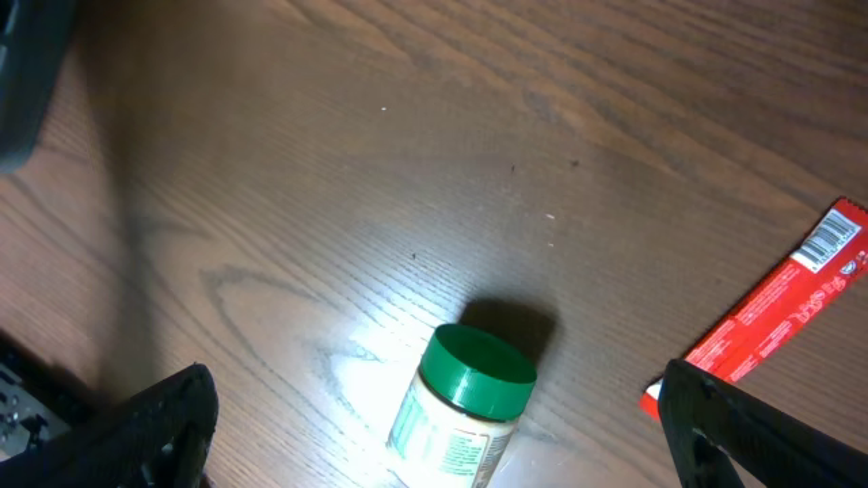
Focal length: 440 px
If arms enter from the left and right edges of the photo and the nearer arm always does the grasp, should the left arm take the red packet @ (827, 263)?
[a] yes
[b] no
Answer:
b
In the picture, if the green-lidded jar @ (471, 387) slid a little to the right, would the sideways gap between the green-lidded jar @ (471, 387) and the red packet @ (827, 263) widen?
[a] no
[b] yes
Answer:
a
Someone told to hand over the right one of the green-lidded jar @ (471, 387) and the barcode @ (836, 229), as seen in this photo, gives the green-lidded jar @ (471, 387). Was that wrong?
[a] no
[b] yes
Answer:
b
